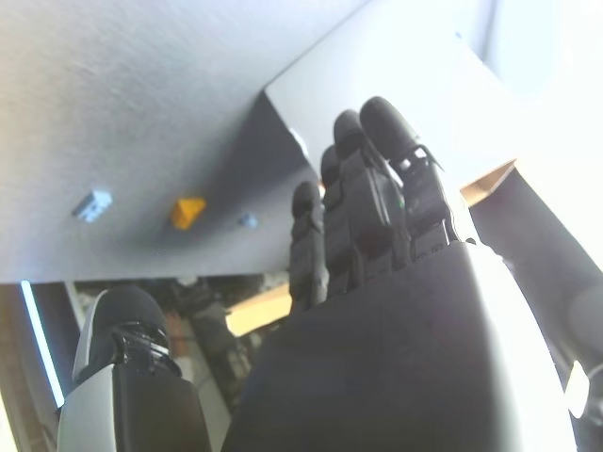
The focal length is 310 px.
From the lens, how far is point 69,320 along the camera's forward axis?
1.896 feet

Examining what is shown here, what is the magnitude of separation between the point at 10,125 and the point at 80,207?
0.11 m

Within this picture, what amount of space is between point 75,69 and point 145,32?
0.05 m

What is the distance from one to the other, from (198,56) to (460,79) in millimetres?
187

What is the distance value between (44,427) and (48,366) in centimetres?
9.6

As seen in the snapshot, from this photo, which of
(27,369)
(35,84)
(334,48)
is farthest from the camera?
(27,369)

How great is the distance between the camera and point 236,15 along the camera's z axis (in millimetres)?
208

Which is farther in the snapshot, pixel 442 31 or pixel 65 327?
pixel 65 327

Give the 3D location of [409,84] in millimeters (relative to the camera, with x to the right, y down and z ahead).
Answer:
(64, -116, 230)

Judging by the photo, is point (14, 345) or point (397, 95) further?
point (14, 345)

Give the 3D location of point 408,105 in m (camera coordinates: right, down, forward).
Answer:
(0.063, -0.099, 0.229)

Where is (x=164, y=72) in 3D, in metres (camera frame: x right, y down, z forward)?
(-0.111, -0.118, 0.217)

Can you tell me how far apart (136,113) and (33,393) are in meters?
0.51

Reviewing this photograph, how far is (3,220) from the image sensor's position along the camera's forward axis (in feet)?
0.83

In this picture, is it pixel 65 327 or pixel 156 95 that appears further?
pixel 65 327

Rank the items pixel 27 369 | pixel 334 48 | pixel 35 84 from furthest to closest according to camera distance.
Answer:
pixel 27 369
pixel 334 48
pixel 35 84

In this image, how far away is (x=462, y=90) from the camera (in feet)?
0.71

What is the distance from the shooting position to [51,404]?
0.47m

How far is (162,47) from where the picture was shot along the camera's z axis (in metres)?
0.20

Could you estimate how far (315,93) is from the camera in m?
0.26

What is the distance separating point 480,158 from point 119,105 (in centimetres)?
25.7

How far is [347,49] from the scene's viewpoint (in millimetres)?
250

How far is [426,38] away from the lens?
230mm
